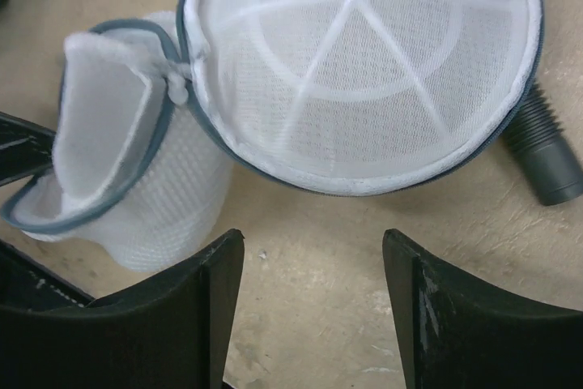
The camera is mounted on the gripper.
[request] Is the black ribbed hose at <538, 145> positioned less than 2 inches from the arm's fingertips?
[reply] no
